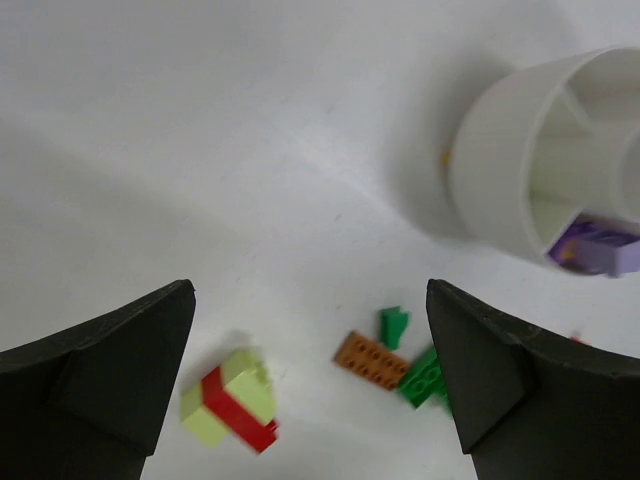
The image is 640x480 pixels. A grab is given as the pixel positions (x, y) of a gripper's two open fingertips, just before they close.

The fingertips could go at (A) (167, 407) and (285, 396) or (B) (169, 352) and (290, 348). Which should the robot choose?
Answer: A

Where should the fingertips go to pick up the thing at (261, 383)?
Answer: [[186, 432], [280, 360]]

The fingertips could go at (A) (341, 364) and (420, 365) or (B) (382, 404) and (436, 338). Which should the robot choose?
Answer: B

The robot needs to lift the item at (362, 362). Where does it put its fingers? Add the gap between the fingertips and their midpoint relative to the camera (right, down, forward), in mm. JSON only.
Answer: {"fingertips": [[380, 398], [414, 349]], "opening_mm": 54, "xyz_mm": [66, 115, 350]}

